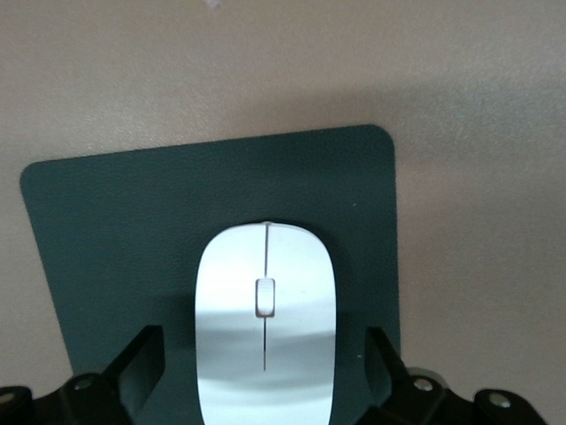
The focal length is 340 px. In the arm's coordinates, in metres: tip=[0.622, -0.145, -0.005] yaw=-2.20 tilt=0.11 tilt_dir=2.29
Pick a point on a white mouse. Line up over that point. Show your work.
White mouse: pixel (266, 328)
Where the gripper would land: (264, 346)
Error right in the image ≈ 0.004 m
Error up in the image ≈ 0.022 m
Image right, in the arm's axes = (cos(yaw), sin(yaw)) = (cos(-2.20), sin(-2.20)) = (-0.589, -0.808)
Image up, in the arm's axes = (-sin(yaw), cos(yaw)) = (0.808, -0.589)
Move = error right × image right + error up × image up = 0.004 × (-0.589, -0.808) + 0.022 × (0.808, -0.589) = (0.015, -0.016) m
New position = tip + move = (0.622, -0.145) + (0.015, -0.016) = (0.637, -0.161) m
Distance to move = √(0.015² + (-0.016)²) = 0.022 m
Lined up before the move (within 0.02 m)? 0.022 ≥ 0.02, so no
